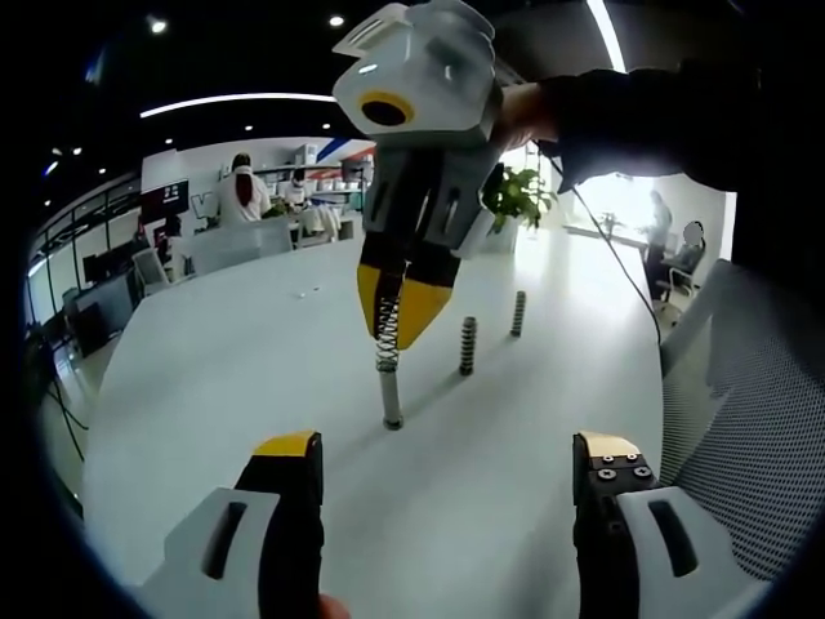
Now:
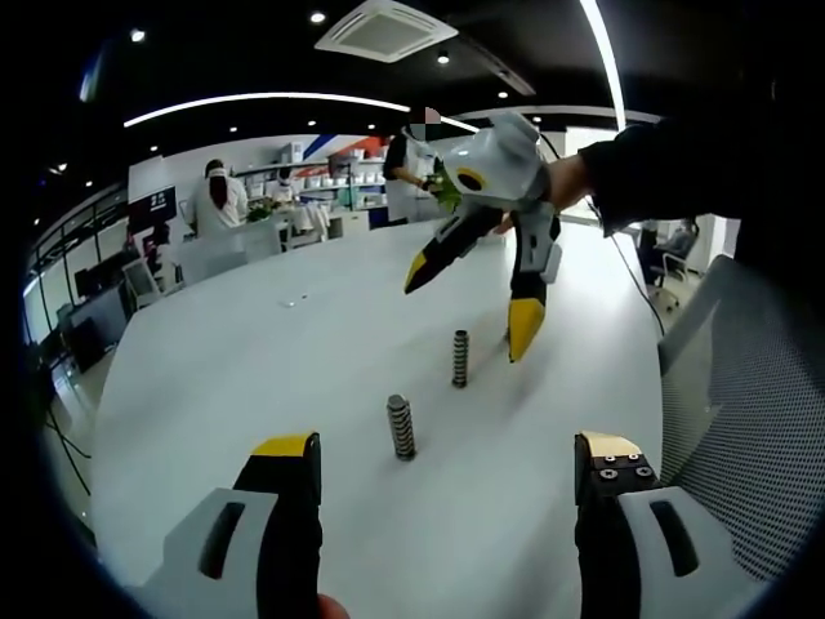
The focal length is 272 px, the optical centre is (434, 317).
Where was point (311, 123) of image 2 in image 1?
[325, 126]
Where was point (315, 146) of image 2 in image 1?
[328, 149]
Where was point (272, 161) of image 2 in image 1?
[286, 162]
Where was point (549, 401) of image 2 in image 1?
[549, 397]
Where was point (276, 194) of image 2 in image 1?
[289, 194]
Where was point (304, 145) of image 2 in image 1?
[318, 147]
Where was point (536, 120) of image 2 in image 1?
hidden
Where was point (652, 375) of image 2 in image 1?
[653, 378]
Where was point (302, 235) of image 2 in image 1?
[312, 236]
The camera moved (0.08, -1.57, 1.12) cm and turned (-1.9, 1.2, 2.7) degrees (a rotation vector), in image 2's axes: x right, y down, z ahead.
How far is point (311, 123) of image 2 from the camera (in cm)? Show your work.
Match in image 1: (325, 126)
Lens distortion: too large to triangulate
Depth ≈ 314.3 cm
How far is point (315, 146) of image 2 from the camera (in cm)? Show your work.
Match in image 1: (328, 149)
Lens distortion: too large to triangulate
Depth ≈ 353.9 cm
